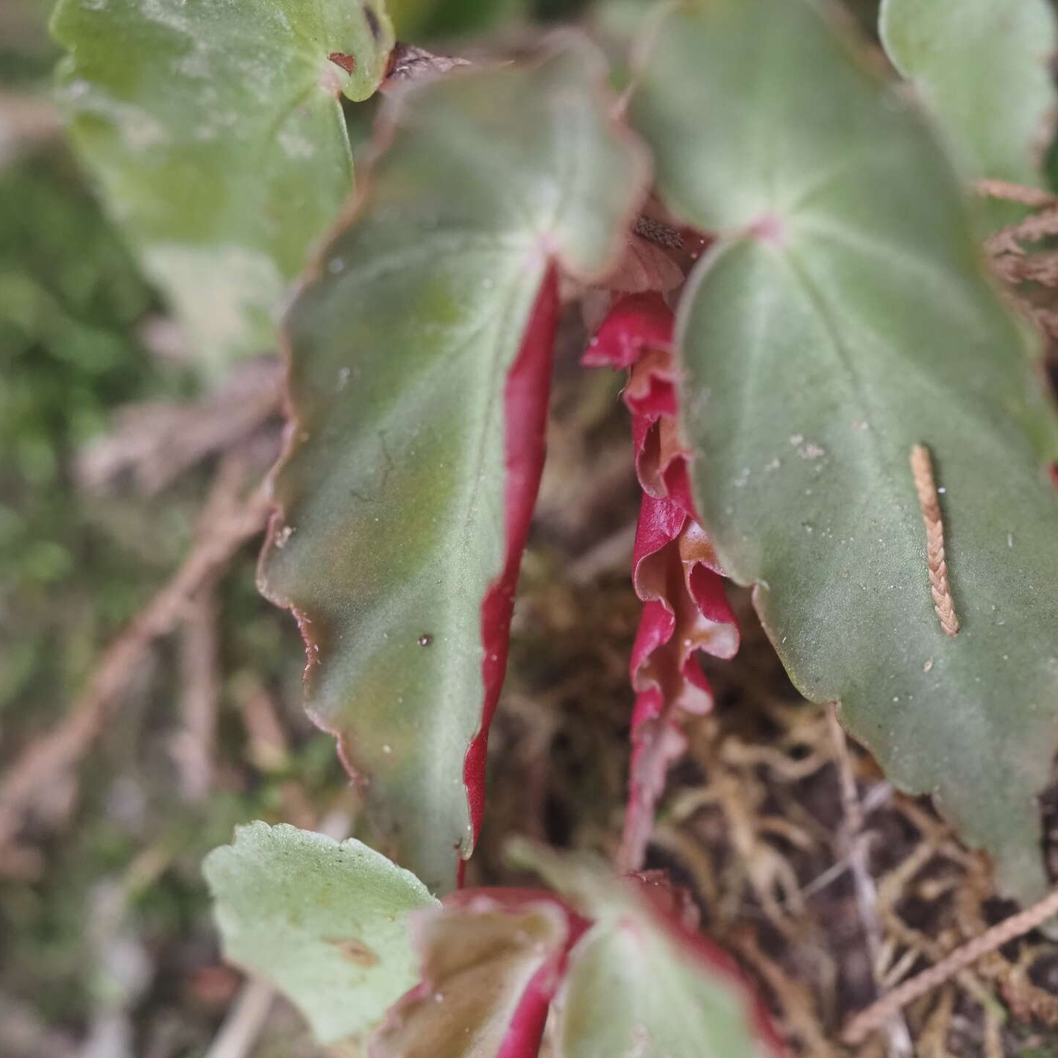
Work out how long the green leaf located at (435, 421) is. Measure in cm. 5.5
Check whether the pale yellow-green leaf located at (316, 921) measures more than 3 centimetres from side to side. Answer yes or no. No.
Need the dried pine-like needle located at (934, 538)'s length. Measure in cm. 1.3
